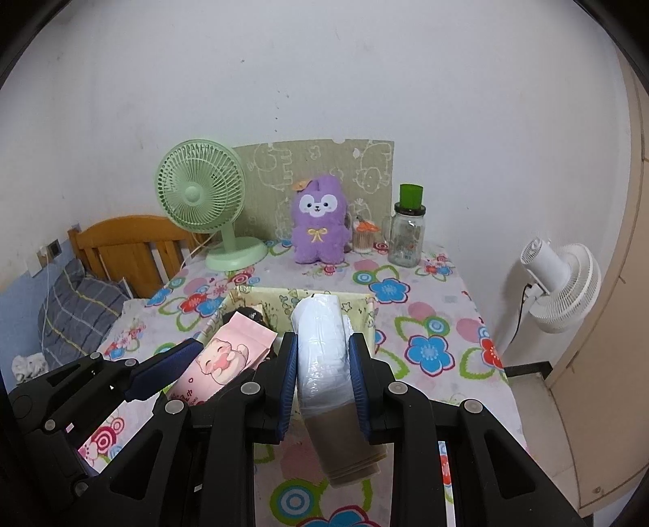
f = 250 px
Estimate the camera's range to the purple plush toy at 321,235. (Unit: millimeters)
564 mm
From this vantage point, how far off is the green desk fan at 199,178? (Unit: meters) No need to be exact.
0.42 m
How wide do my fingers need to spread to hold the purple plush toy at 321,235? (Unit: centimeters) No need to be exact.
12 cm
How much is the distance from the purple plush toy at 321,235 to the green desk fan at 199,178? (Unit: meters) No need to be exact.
0.30 m
